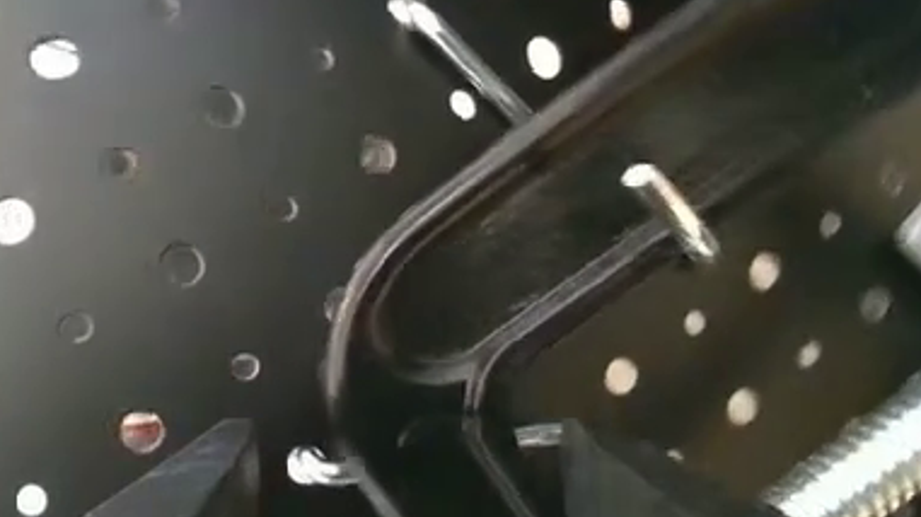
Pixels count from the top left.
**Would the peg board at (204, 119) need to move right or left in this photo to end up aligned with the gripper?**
right

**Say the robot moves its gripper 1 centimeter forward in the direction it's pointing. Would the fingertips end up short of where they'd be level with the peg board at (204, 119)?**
Yes

